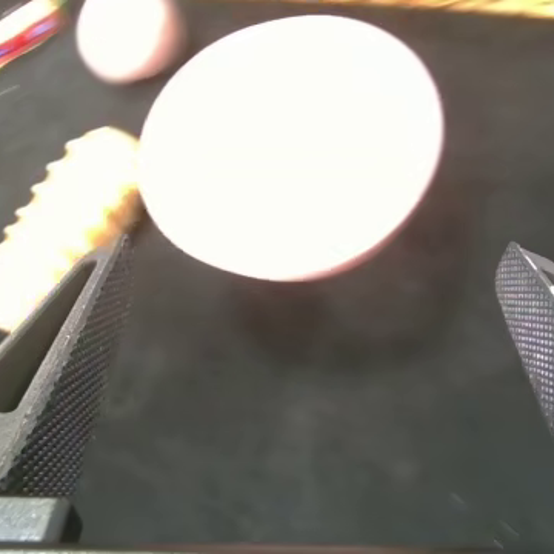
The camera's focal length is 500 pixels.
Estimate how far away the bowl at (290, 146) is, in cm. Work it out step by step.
Actual span ≈ 15.8 cm
Edge pixels: (140, 148), (442, 148)
Span in the image = 442 - 140 = 302 px
Depth = focal length × actual span / span in the image = 500 × 15.8 / 302 = 26.2 cm
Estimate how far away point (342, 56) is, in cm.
26.6
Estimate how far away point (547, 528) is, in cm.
23.2
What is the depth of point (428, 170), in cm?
22.7
